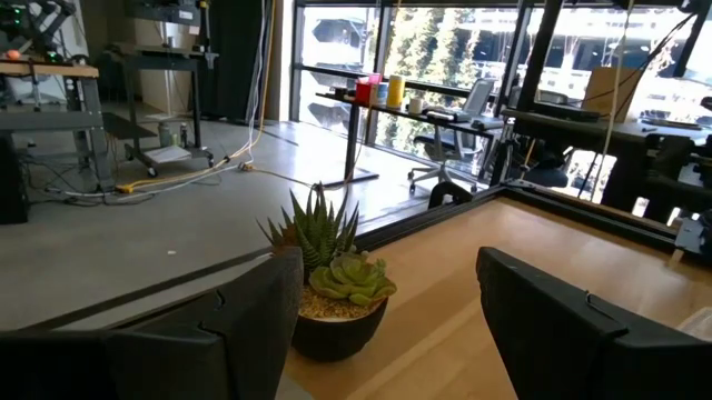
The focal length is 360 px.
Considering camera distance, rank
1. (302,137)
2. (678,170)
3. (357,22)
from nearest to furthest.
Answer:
(678,170)
(357,22)
(302,137)

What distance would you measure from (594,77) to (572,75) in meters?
1.949

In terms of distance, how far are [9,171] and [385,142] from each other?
3.036 m

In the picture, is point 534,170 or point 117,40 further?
point 117,40

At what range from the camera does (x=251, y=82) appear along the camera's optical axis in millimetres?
4083

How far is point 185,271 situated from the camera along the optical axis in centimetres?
183.5

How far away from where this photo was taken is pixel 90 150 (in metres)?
2.583

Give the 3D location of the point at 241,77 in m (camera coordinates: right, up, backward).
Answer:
(-1.336, 1.450, -4.085)

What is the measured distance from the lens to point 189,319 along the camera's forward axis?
6.6 centimetres

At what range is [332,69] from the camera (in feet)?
14.599

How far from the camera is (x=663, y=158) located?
0.532 metres

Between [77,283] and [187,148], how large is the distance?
1.863m

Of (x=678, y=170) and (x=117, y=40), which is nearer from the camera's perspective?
(x=678, y=170)

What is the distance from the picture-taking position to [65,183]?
8.465ft

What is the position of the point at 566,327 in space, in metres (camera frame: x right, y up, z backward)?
(0.037, -0.022, -0.064)

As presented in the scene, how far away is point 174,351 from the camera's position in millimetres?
47

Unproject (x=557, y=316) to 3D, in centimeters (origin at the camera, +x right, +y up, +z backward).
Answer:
(3.7, -2.1, -6.7)

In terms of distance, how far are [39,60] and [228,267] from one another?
5.390 feet

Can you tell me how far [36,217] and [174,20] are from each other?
168.2cm

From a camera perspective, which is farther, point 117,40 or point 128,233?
point 117,40

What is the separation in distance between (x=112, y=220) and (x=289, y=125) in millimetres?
3164

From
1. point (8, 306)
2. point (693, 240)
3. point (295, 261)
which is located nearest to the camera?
point (295, 261)

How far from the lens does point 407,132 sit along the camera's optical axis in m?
3.770
